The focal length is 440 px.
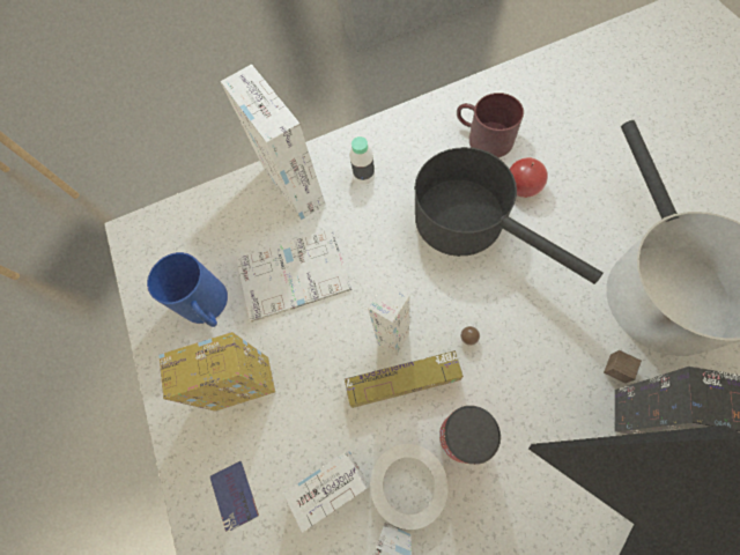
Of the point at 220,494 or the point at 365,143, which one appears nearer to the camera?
the point at 220,494

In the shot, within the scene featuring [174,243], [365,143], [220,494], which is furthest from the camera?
[174,243]

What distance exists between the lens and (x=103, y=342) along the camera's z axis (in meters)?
1.53

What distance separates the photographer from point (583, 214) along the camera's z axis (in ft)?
2.64

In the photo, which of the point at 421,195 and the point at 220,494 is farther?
the point at 421,195

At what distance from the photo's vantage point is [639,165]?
2.273 feet

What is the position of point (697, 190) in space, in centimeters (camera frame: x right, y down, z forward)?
(60.2, -16.0, 80.3)

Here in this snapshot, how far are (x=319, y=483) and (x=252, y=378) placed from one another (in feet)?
0.58

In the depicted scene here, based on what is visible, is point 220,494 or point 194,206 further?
point 194,206

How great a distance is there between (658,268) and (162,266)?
2.749 feet

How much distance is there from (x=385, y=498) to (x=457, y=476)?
0.372ft

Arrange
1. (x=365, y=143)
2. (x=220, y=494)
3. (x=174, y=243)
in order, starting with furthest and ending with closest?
1. (x=174, y=243)
2. (x=365, y=143)
3. (x=220, y=494)

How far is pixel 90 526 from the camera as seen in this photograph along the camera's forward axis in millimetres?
1308

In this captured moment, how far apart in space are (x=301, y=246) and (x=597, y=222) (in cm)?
54.3

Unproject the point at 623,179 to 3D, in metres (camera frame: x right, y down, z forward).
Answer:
(0.478, -0.184, 0.824)

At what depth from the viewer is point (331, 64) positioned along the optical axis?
6.365 feet

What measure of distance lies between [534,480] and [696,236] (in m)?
0.47

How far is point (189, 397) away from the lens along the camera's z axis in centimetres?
59.4

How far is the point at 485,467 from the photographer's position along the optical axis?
2.160ft

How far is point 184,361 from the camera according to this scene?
0.58 meters

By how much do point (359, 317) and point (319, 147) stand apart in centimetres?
38.0

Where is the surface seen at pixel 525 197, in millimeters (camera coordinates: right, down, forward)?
(286, -148, 803)

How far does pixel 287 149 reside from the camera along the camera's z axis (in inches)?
26.48
